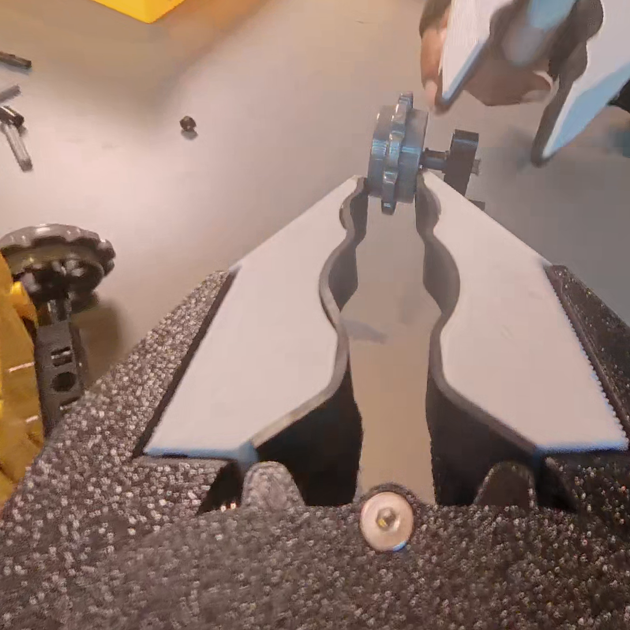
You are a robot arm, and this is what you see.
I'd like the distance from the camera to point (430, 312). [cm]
The camera sees point (430, 312) at a depth of 22.0 centimetres.
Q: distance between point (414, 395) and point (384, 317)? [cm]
Straight-line distance, point (414, 395) to point (384, 317): 3.7 centimetres.
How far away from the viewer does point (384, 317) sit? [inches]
Along the camera's viewing axis, point (384, 317) is 8.5 inches out.
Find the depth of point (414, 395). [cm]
Seen from the camera, point (414, 395) lies at a depth of 20.0 centimetres.
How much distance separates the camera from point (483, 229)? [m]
The depth of point (483, 229) is 0.101 metres.
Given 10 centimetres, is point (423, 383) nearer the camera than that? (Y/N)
N
